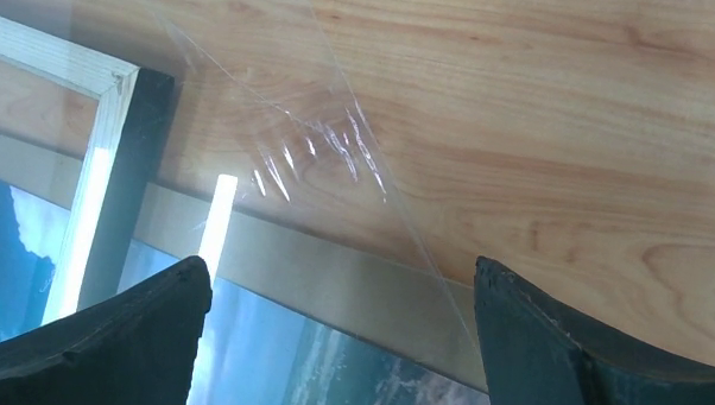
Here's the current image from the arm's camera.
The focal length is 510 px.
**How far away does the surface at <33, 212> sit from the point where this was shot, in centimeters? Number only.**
23.9

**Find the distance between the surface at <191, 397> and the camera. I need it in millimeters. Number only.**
208

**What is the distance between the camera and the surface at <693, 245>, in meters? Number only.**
0.149

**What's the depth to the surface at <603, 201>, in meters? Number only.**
0.157

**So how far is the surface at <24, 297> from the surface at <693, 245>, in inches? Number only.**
10.9

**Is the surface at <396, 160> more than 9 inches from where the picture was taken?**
No

